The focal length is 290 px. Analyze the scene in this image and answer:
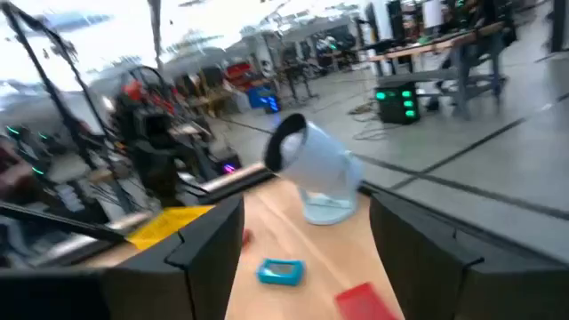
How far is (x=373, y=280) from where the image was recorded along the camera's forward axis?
1.177 ft

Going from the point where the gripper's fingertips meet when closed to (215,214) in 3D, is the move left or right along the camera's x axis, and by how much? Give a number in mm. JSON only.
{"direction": "left", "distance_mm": 31}

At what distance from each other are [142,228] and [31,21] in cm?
206.8

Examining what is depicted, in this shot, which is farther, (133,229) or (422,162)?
(422,162)

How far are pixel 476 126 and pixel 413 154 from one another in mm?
752

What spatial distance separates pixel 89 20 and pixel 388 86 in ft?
13.563

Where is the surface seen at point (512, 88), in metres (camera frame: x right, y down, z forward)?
(2.754, -0.839, 3.431)

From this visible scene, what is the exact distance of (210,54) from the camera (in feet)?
16.897

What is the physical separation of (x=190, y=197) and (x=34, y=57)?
1.737m

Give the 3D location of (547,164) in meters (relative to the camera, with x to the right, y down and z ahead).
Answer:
(1.729, 0.038, 1.873)

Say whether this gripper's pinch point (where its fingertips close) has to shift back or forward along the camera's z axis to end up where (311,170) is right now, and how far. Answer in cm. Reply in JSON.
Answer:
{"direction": "forward", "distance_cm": 34.7}

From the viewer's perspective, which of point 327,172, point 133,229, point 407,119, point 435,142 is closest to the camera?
point 327,172

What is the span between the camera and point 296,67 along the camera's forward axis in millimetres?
5569

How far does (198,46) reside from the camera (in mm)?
5063

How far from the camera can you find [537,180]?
175.1 centimetres

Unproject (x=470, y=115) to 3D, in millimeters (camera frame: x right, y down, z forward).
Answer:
(2028, -467, 3097)

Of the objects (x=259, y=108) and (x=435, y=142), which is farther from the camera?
(x=259, y=108)

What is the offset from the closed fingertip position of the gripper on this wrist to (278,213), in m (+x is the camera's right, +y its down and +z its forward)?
(-0.020, 0.097, 0.491)

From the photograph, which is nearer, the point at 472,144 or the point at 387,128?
the point at 472,144

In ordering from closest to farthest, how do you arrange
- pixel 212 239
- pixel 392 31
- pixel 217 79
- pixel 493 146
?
pixel 212 239 → pixel 493 146 → pixel 392 31 → pixel 217 79

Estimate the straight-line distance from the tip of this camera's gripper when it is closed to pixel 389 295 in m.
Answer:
0.285

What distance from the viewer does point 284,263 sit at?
0.419m

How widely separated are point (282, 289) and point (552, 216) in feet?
5.703

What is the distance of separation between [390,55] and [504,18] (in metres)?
1.110

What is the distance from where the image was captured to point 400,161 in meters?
2.591

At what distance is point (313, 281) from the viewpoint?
0.389 metres

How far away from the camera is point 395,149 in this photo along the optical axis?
2.860 m
